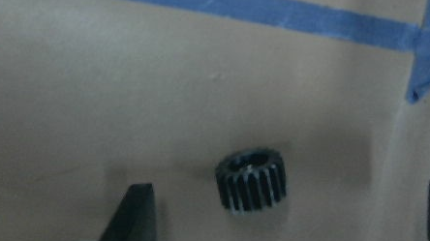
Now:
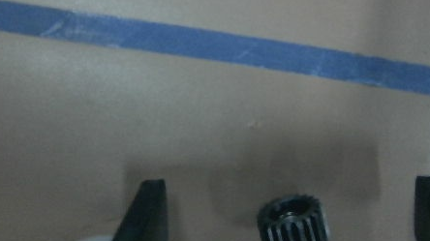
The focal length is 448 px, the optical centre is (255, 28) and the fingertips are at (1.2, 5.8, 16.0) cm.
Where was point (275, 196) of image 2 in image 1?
[236, 149]
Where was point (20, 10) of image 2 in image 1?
out of view
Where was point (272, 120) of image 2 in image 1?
[236, 73]
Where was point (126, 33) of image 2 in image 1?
out of view
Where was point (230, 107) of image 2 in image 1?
[192, 58]
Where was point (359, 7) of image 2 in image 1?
out of view
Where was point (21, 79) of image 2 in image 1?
out of view
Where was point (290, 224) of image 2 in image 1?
[248, 175]
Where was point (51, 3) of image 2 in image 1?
out of view
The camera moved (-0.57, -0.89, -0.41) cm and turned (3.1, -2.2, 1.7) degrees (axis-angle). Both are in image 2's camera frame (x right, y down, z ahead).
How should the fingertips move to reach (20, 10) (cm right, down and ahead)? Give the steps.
Same point in image 1: out of view, so can't triangulate
Depth ≈ 14.7 cm
Right of the camera = (x − centre x) × depth / focal length = (20 − 255) × 14.7 / 448 = -7.7 cm
Down from the camera = (y − centre y) × depth / focal length = (10 − 28) × 14.7 / 448 = -0.6 cm
From the fingertips = (right, down, depth) − fingertips = (-7.7, -0.6, 14.7) − (1.2, 5.8, 16.0) = (-8.9, -6.4, -1.3) cm
Would the fingertips close on that exact spot? no
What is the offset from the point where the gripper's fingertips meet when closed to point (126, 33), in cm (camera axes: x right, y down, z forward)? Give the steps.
Same point in image 1: out of view, so can't triangulate
Depth ≈ 15.0 cm
Right of the camera = (x − centre x) × depth / focal length = (126 − 255) × 15.0 / 448 = -4.3 cm
Down from the camera = (y − centre y) × depth / focal length = (33 − 28) × 15.0 / 448 = 0.2 cm
From the fingertips = (right, down, depth) − fingertips = (-4.3, 0.2, 15.0) − (1.2, 5.8, 16.0) = (-5.5, -5.6, -1.0) cm
Would the fingertips close on that exact spot? no
